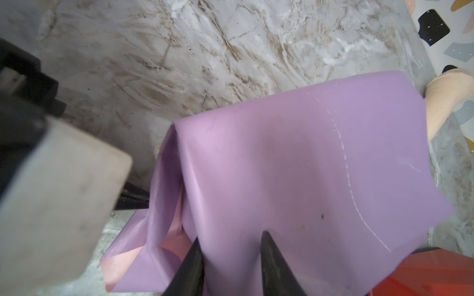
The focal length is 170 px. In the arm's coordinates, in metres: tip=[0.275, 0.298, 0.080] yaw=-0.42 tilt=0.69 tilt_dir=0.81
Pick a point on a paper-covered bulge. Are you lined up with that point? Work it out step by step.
Paper-covered bulge: at (282, 166)
Going straight down, the gripper lands at: (231, 241)
Error right in the picture: about 0.029 m
Error up in the picture: about 0.039 m
Picture right, in the arm's axes = (cos(yaw), sin(yaw)) = (cos(-0.42), sin(-0.42)) = (0.913, -0.408)
Picture up, in the arm's axes = (-sin(yaw), cos(yaw)) = (0.408, 0.913)
Move = error right * picture right + error up * picture up = 0.029 * (0.913, -0.408) + 0.039 * (0.408, 0.913) = (0.042, 0.024) m
Target = tip + move = (0.275, 0.298) + (0.042, 0.024) = (0.317, 0.322) m
Distance to move = sqrt(0.042^2 + 0.024^2) = 0.048 m
Lined up (within 0.02 m)? 0.048 >= 0.02, so no
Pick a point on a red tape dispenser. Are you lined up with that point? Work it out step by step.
Red tape dispenser: at (423, 274)
Going straight down, the gripper lands at: (231, 241)
Error right in the picture: about 0.223 m
Error up in the picture: about -0.063 m
Picture right, in the arm's axes = (cos(yaw), sin(yaw)) = (cos(-0.42), sin(-0.42)) = (0.913, -0.408)
Picture up, in the arm's axes = (-sin(yaw), cos(yaw)) = (0.408, 0.913)
Move = error right * picture right + error up * picture up = 0.223 * (0.913, -0.408) + (-0.063) * (0.408, 0.913) = (0.178, -0.149) m
Target = tip + move = (0.275, 0.298) + (0.178, -0.149) = (0.453, 0.149) m
Distance to move = sqrt(0.178^2 + (-0.149)^2) = 0.232 m
Lined up (within 0.02 m)? 0.232 >= 0.02, so no
